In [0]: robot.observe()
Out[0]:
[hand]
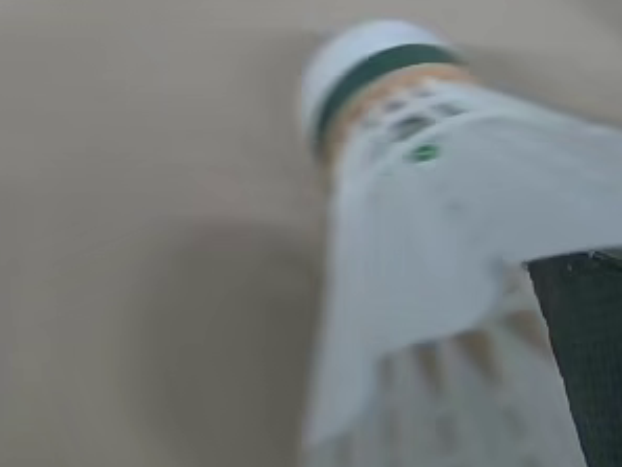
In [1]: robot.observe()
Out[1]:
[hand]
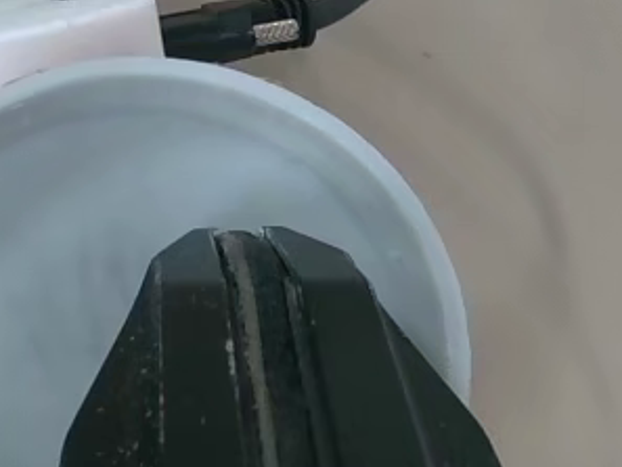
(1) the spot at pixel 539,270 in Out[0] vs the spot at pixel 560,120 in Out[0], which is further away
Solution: the spot at pixel 560,120 in Out[0]
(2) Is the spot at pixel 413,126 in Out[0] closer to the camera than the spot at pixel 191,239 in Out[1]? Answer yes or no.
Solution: no
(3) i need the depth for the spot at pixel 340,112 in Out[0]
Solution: about 14.9 cm
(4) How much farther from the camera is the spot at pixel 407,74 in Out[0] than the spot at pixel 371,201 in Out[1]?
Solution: 4.8 cm
